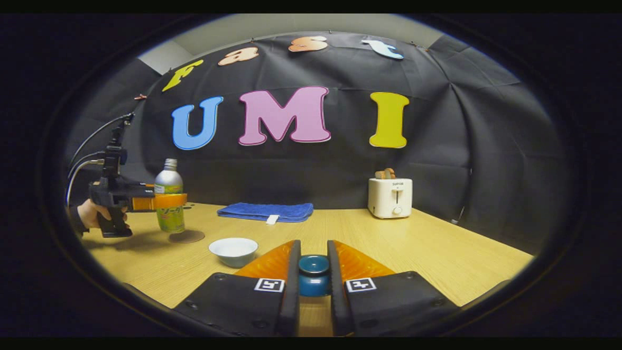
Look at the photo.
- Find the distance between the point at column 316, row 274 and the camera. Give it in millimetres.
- Roughly 88 millimetres.
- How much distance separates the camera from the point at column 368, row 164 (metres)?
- 0.632 metres from the camera.
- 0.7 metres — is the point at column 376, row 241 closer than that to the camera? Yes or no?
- Yes
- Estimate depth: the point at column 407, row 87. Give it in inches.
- About 20.4 inches.
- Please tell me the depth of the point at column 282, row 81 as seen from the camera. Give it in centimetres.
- 54.8 centimetres or so.
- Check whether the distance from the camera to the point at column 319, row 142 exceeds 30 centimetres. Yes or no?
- Yes
